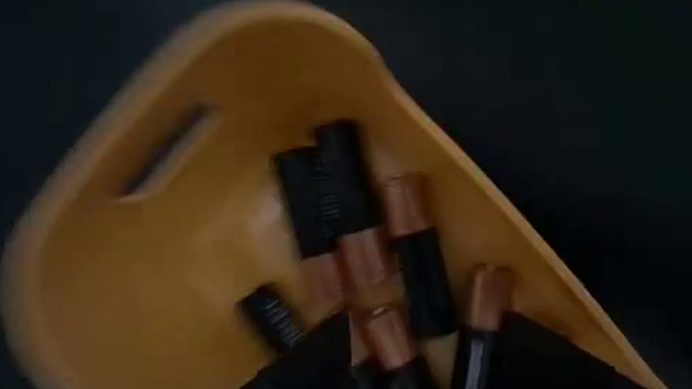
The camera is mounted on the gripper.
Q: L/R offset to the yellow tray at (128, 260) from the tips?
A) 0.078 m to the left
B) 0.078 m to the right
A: A
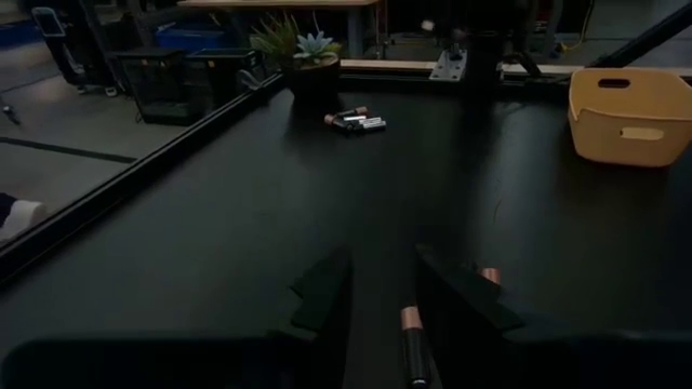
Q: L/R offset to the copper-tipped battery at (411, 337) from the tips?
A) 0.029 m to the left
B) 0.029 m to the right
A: B
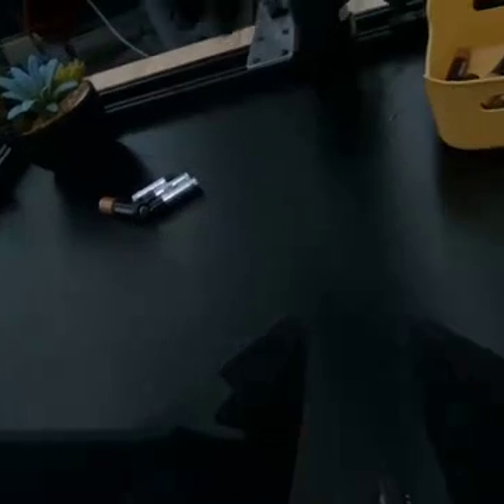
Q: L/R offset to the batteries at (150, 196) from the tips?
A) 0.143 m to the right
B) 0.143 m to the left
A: B
